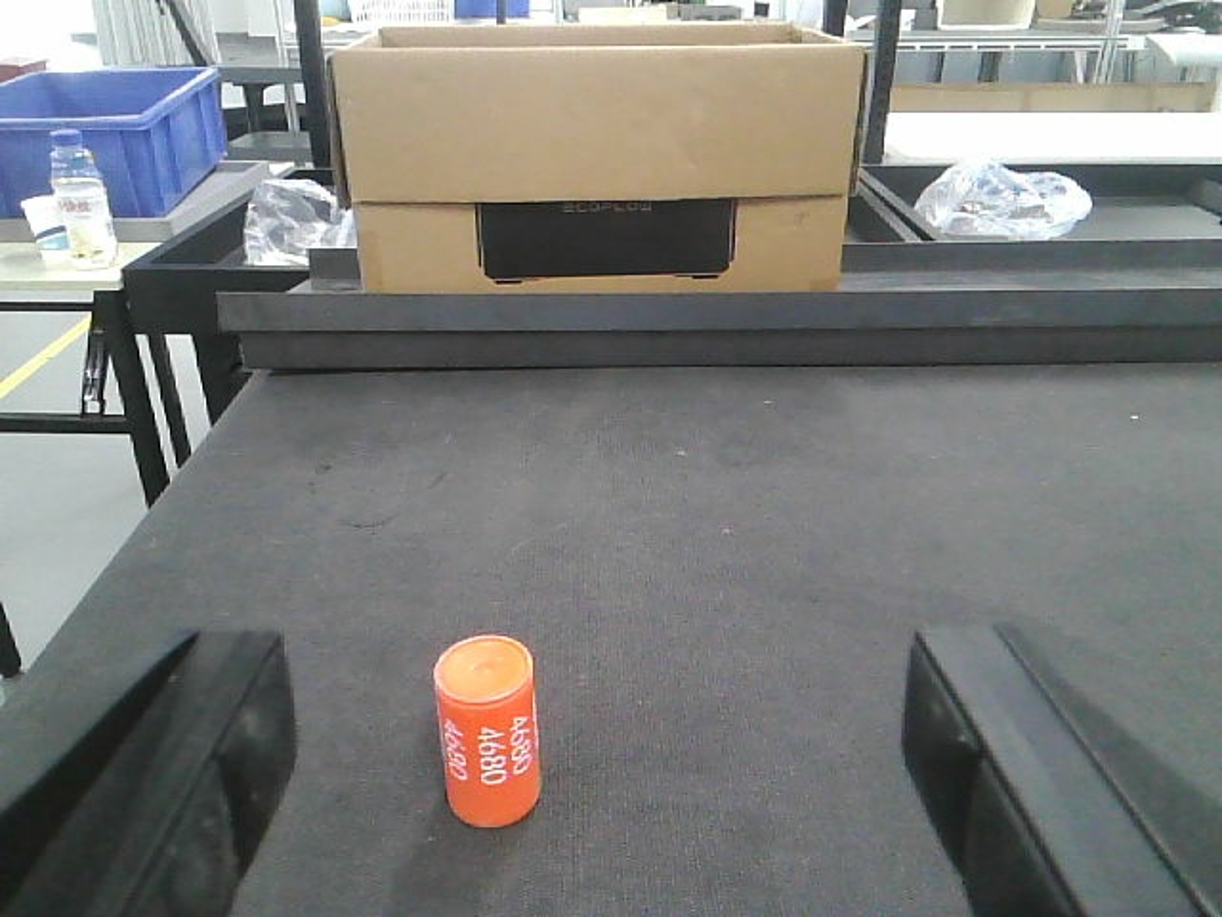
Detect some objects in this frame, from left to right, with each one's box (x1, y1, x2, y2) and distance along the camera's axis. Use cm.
1. blue plastic crate: [0, 67, 227, 218]; 139.6 cm
2. white paper cup: [21, 195, 71, 266]; 130.2 cm
3. clear plastic bottle: [52, 128, 118, 269]; 124.8 cm
4. clear plastic bag: [244, 180, 355, 267]; 134.3 cm
5. cardboard box: [330, 23, 865, 292]; 84.3 cm
6. orange cylindrical container: [433, 634, 540, 827]; 41.4 cm
7. clear plastic bag: [915, 160, 1092, 241]; 159.5 cm

